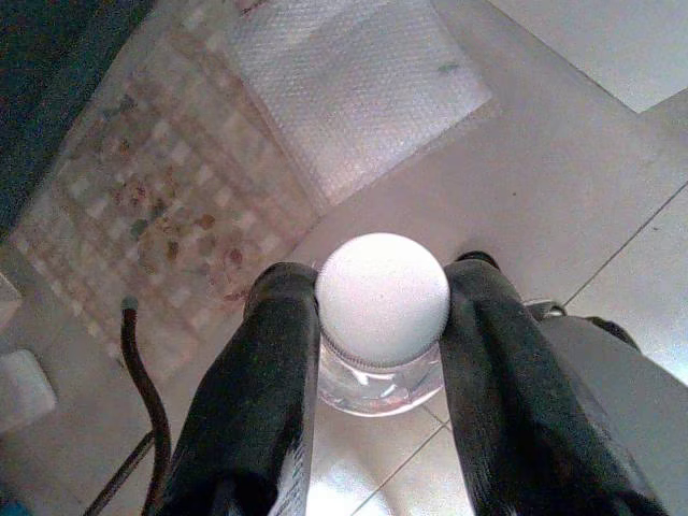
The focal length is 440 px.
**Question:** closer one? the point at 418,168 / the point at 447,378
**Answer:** The point at 447,378, by the look of it.

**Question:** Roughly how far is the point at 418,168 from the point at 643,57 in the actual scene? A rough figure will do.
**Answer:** It comes to 28 centimeters.

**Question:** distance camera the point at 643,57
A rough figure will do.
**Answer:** Depth: 48 centimeters.

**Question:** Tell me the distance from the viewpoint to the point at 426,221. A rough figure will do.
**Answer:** Somewhere near 63 centimeters.

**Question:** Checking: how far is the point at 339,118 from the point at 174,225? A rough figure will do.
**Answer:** Straight line: 32 centimeters.

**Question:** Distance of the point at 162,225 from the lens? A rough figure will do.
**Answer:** The depth is 72 centimeters.

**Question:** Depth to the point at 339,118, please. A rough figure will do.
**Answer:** Maybe 63 centimeters.

